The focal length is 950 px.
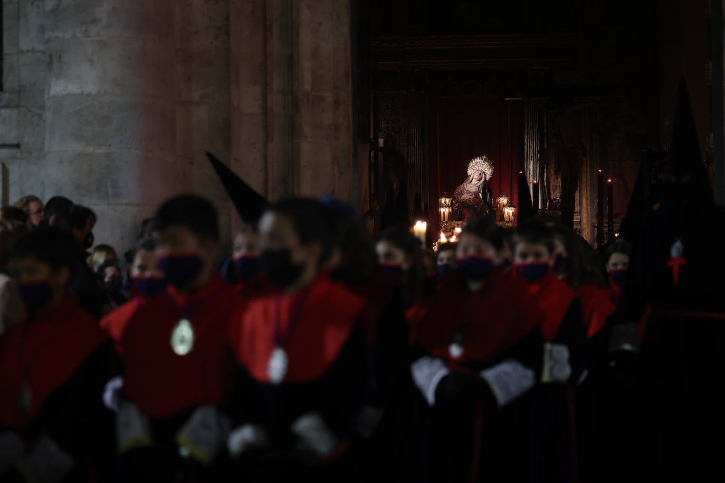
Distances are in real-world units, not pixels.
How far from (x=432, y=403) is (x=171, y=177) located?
172 inches

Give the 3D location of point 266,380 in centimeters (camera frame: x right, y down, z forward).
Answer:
(-28, 41, 277)

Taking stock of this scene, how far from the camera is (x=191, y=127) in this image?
8.20m

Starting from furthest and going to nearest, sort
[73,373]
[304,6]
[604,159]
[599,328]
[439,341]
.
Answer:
[604,159] → [304,6] → [599,328] → [439,341] → [73,373]

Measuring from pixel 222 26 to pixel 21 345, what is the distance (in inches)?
216

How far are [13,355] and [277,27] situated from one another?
6.72 metres

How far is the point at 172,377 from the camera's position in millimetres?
3006

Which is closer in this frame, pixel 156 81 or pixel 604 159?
pixel 156 81

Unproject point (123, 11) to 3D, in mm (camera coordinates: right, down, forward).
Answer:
(-1794, -1726, 7125)

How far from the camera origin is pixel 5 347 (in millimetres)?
3203

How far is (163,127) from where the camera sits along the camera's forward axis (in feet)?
24.1

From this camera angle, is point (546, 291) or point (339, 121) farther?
point (339, 121)

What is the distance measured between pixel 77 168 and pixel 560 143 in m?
13.0

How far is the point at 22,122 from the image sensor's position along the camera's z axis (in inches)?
321

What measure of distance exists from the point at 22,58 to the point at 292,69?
2539 millimetres

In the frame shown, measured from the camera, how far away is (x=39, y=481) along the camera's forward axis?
2.98 metres

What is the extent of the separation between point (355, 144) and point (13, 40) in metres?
3.67

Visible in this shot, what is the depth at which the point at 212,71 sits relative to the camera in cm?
816

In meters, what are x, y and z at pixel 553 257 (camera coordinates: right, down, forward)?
(0.85, 0.07, 4.21)

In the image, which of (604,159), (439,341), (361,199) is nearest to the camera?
(439,341)

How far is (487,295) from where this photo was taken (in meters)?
3.69

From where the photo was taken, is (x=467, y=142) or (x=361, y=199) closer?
(x=361, y=199)

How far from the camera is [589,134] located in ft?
65.7
